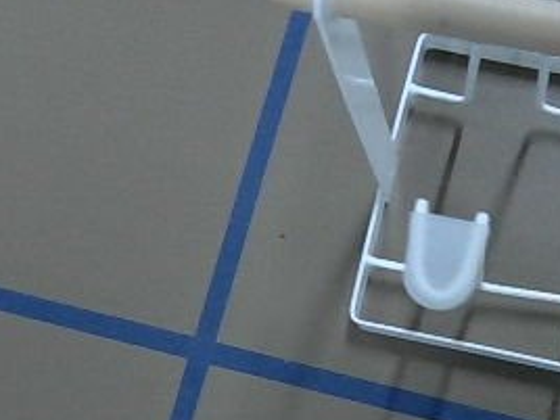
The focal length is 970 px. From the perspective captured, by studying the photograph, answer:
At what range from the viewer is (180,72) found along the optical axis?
0.46 meters

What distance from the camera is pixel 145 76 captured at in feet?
1.51

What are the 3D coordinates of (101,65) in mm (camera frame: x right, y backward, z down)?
(-81, -468, -66)

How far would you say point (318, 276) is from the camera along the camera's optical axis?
416 mm

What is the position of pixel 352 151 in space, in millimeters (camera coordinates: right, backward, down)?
(32, -428, -26)

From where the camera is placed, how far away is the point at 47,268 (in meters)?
0.45

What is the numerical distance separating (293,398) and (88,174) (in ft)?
0.46

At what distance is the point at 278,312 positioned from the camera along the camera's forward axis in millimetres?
415

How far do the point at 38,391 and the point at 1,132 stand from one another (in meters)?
0.12

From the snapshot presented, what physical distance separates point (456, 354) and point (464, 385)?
1.4 centimetres

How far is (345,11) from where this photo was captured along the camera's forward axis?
0.849ft

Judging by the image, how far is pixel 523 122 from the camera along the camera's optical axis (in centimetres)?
41.3

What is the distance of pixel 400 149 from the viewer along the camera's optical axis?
0.42 m

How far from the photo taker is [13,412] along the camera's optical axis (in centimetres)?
42.9

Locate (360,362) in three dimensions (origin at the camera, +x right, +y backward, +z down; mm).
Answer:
(34, -401, 64)

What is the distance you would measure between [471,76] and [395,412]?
0.15 meters

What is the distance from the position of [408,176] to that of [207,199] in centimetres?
9.0

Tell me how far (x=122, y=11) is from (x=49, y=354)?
6.41 inches
